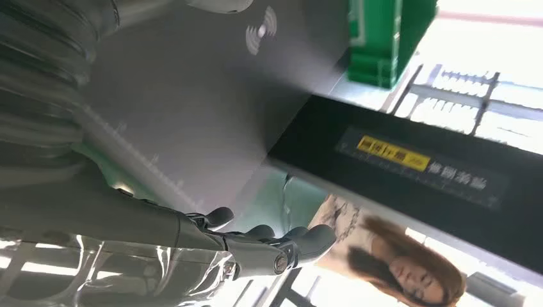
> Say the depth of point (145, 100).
218 mm
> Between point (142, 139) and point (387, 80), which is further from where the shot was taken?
point (387, 80)
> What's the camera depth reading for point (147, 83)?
214 mm
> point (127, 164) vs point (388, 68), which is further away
point (388, 68)
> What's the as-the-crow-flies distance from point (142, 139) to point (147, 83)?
46 mm
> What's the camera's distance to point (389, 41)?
468 mm
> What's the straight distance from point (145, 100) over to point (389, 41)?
421 mm
